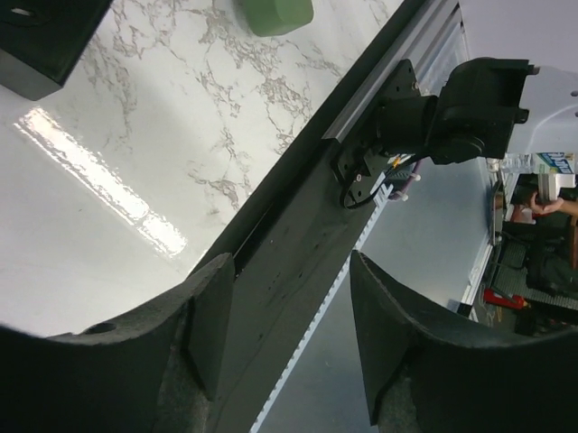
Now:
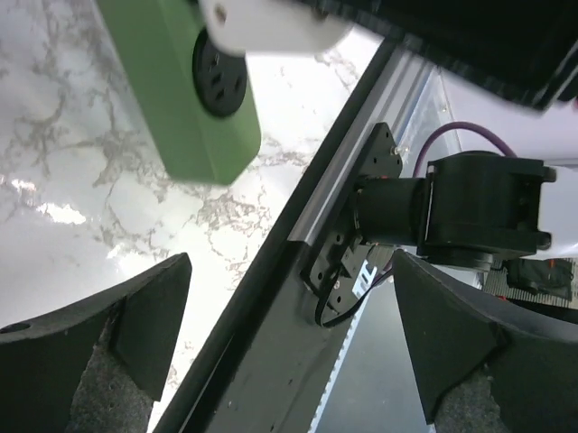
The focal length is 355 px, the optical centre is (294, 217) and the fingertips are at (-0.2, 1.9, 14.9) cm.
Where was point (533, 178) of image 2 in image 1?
[519, 72]
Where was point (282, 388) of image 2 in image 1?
[309, 249]
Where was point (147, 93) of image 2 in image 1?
out of view
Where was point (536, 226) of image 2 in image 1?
[518, 105]
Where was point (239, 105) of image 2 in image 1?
out of view
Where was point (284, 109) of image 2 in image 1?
[327, 26]
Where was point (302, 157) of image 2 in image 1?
[338, 69]
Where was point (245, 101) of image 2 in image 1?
out of view
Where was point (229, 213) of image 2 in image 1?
[282, 94]
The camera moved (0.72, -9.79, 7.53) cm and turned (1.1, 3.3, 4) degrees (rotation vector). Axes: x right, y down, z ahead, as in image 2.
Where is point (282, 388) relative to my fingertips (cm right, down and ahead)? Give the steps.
In image 1: (309, 249)
Lens distortion: small
Without the rotation = (309, 249) rotated by (-1.1, -3.3, -4) degrees = (291, 255)
Disparity in y = 255 - 388 = -133 px
Pixels from centre = 255 - 217 = 38 px
Depth = (focal length * move down - pixels from centre * move ahead) / disparity = (355 * (-9.79) - 38 * 7.53) / (-133) = (-3475.45 - 286.14) / (-133) = -3761.59 / (-133) = 28.3 cm
Right of the camera = (x - centre x) * depth / focal length = (282 - 294) * 28.3 / 355 = -1.0 cm
Down from the camera = (y - centre y) * depth / focal length = (388 - 217) * 28.3 / 355 = 13.6 cm
From the fingertips = (right, down, depth) - fingertips = (-1.0, 13.6, 28.3) - (-0.2, 1.9, 14.9) = (-0.8, 11.7, 13.4) cm
Between the fingers? no
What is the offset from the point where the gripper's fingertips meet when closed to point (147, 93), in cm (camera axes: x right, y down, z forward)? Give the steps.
In image 1: out of view, so can't triangulate
Estimated depth ~ 14.0 cm
Right of the camera = (x - centre x) * depth / focal length = (147 - 294) * 14.0 / 355 = -5.8 cm
Down from the camera = (y - centre y) * depth / focal length = (93 - 217) * 14.0 / 355 = -4.9 cm
From the fingertips = (right, down, depth) - fingertips = (-5.8, -4.9, 14.0) - (-0.2, 1.9, 14.9) = (-5.6, -6.8, -0.9) cm
Between the fingers? no
